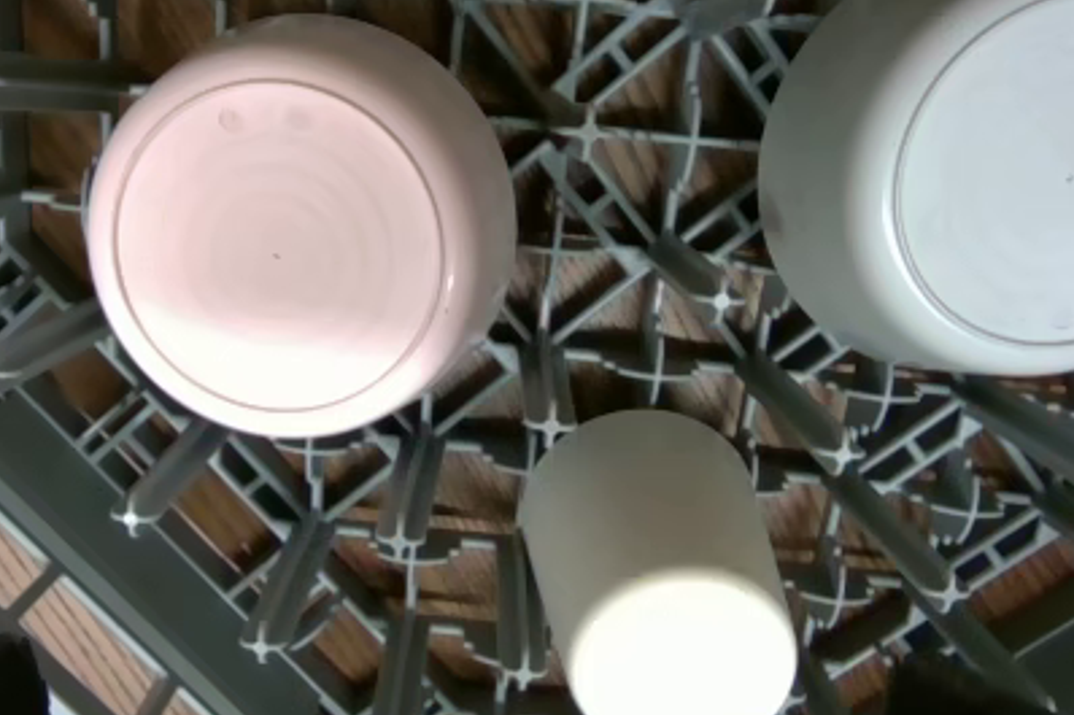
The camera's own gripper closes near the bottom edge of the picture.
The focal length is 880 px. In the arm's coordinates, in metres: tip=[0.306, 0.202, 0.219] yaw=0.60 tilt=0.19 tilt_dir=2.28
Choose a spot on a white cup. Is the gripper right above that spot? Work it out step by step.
White cup: at (306, 219)
Going straight down, the gripper lands at: (475, 358)
Error right in the image ≈ -0.040 m
Error up in the image ≈ 0.037 m
Image right, in the arm's axes = (cos(yaw), sin(yaw)) = (cos(0.60), sin(0.60)) = (0.825, 0.565)
Image up, in the arm's axes = (-sin(yaw), cos(yaw)) = (-0.565, 0.825)
Move = error right · image right + error up · image up = -0.040 · (0.825, 0.565) + 0.037 · (-0.565, 0.825) = (-0.054, 0.008) m
Target = tip + move = (0.306, 0.202) + (-0.054, 0.008) = (0.252, 0.210) m
Length of the move = √((-0.054)² + 0.008²) = 0.055 m
Lined up (within 0.02 m)? 0.055 ≥ 0.02, so no
